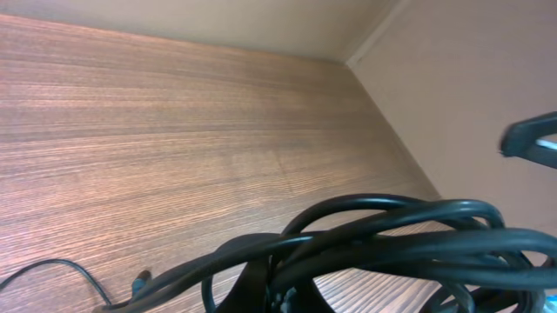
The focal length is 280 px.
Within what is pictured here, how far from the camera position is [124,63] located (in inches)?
18.59

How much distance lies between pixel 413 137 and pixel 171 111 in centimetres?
67.0

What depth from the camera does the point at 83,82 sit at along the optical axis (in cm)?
41.5

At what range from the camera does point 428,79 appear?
0.765 meters

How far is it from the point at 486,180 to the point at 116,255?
798 mm

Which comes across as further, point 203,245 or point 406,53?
point 406,53

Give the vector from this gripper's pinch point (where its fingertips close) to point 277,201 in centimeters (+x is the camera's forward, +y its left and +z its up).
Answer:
(38.1, 0.2, -4.1)

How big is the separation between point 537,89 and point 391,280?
52.0cm

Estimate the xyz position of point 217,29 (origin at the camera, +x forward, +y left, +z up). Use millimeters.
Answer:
(615, 136, 279)

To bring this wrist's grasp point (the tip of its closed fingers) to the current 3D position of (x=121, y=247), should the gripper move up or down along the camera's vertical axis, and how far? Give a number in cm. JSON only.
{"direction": "down", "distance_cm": 7.1}

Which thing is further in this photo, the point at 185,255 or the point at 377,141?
the point at 377,141

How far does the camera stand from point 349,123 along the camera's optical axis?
73.7cm

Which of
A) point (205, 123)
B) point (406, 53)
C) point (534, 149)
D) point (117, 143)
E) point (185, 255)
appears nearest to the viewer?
point (534, 149)

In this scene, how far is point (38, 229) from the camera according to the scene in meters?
0.294

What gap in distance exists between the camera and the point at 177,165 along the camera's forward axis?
418mm

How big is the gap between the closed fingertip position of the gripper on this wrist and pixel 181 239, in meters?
0.303

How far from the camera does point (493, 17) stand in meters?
0.638

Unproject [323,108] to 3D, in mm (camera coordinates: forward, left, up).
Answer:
(713, -112, 124)

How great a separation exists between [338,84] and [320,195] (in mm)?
423

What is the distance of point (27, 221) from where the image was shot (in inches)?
11.54

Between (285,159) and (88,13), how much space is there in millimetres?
424

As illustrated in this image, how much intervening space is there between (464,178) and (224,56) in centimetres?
67.5

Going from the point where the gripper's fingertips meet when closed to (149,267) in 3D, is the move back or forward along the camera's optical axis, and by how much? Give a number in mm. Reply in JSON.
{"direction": "forward", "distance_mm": 231}

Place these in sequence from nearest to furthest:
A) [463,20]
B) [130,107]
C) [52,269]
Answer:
[52,269]
[130,107]
[463,20]

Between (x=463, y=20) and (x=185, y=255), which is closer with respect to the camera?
(x=185, y=255)

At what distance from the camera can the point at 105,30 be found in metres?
0.492

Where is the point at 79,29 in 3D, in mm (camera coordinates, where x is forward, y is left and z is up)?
(465, 332, 214)
